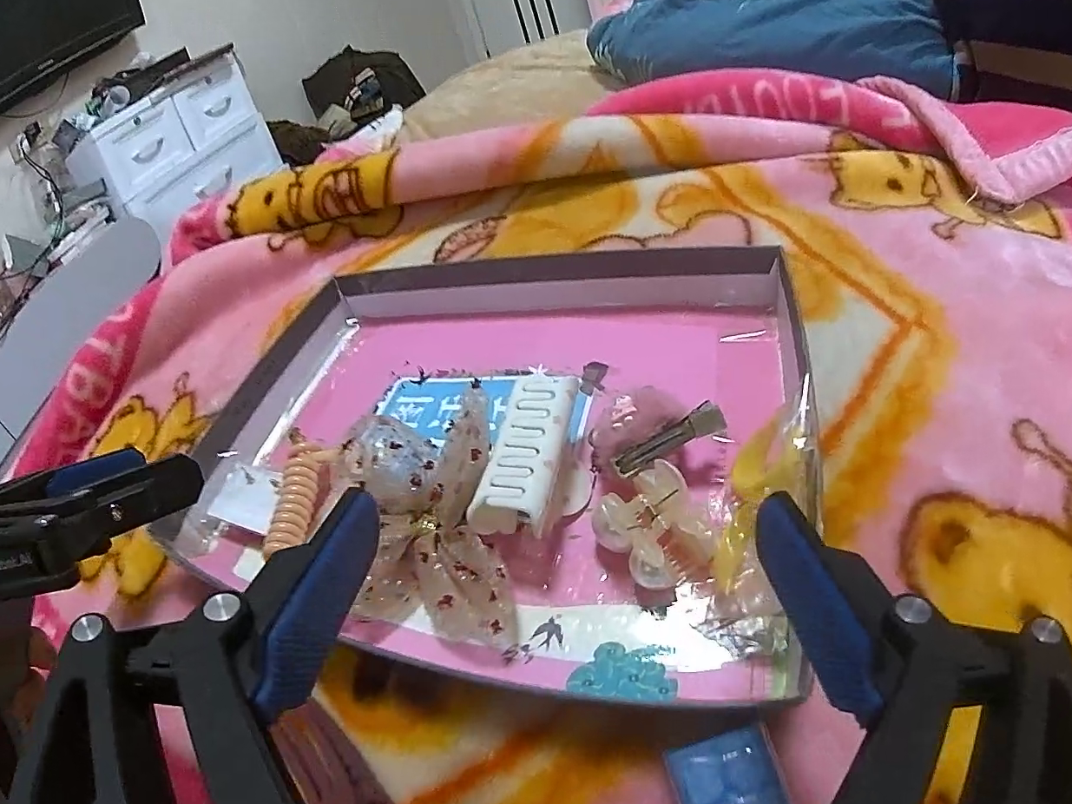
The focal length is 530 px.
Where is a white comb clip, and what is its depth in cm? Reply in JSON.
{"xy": [524, 459], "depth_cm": 19.6}
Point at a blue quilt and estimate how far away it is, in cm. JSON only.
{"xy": [772, 12], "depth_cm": 45.9}
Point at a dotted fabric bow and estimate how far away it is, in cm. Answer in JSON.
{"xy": [442, 524], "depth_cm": 19.6}
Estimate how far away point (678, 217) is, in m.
0.38
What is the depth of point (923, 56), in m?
0.39
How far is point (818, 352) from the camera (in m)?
0.26
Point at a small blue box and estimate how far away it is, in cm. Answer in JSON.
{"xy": [733, 798], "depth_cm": 10.4}
